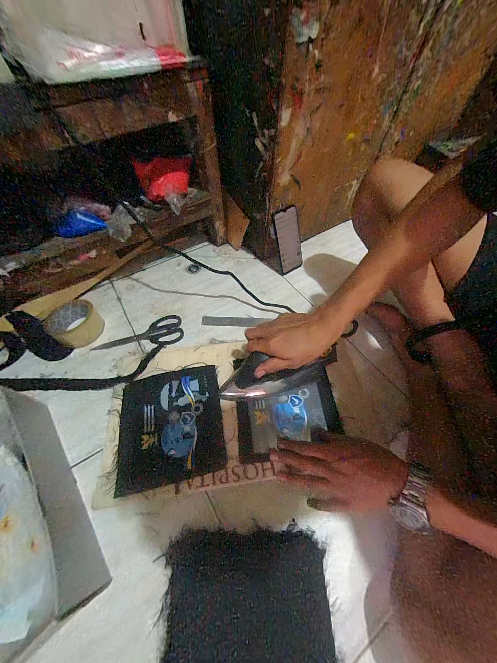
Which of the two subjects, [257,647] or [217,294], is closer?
[257,647]

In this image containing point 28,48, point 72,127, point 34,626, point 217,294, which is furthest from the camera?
point 217,294

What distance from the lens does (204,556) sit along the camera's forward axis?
316 mm

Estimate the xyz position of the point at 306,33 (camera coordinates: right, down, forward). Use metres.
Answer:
(0.080, -0.410, 0.321)

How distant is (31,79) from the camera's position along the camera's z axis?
1.033ft

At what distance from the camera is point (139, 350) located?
0.486m

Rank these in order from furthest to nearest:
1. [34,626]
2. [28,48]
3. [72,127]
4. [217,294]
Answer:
[217,294] → [72,127] → [28,48] → [34,626]

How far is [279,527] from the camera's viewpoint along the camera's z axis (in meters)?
0.336

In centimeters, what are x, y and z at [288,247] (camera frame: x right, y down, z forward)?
(10.2, -21.3, 59.1)

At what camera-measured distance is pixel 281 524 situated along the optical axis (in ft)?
1.109

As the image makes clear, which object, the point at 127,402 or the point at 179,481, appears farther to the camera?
the point at 127,402

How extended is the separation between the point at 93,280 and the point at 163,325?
227 millimetres

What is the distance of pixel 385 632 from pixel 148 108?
83.5 cm

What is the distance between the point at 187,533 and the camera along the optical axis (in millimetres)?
328

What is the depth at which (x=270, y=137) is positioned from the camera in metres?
0.424

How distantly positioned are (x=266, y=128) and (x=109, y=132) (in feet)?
0.884

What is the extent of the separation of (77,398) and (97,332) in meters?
0.151

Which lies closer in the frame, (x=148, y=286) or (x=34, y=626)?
(x=34, y=626)

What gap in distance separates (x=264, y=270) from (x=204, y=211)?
0.682ft

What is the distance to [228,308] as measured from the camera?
22.01 inches

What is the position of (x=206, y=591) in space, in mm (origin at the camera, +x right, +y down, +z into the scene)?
(-53, 329, 296)

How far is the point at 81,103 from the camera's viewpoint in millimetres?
349

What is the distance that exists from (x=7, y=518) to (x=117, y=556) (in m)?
0.146
